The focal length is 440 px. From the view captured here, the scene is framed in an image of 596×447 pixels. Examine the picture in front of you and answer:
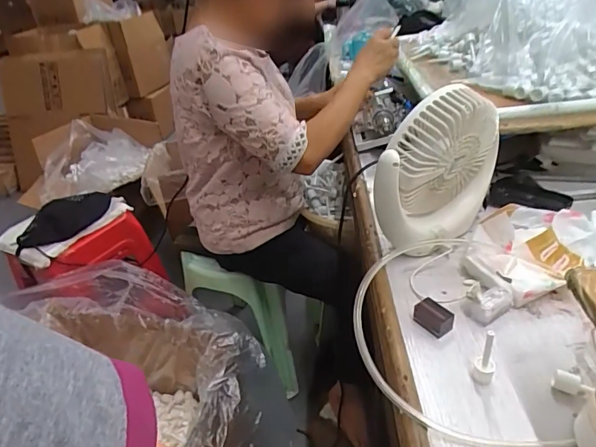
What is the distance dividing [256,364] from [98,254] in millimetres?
655

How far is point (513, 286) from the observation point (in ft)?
1.644

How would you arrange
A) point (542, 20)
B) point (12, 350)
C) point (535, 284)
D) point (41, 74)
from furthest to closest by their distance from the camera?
point (41, 74), point (542, 20), point (535, 284), point (12, 350)

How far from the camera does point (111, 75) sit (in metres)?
2.481

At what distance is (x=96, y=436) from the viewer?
228 mm

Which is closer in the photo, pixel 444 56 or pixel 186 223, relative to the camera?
pixel 444 56

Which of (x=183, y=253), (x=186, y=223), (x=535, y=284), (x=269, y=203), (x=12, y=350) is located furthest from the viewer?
(x=186, y=223)

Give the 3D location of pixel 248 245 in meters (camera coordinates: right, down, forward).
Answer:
(-0.108, 0.048, 0.969)

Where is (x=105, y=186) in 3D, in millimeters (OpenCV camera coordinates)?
(-809, -158, 1860)

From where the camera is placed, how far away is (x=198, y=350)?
908 millimetres

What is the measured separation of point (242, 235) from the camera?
95.9cm

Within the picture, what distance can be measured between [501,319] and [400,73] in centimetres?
65.0

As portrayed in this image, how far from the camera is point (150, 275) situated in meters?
1.032

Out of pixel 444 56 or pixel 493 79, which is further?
pixel 444 56

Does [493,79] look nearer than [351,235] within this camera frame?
Yes

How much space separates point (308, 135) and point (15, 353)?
0.602m

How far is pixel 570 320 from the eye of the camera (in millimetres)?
499

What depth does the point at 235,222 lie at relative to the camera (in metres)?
0.948

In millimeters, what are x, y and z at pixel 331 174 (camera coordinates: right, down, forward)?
(82, -122, 1090)

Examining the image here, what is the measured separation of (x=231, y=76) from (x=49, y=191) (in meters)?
1.462

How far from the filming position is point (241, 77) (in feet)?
2.484

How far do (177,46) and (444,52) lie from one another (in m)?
0.563

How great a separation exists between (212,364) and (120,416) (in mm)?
562
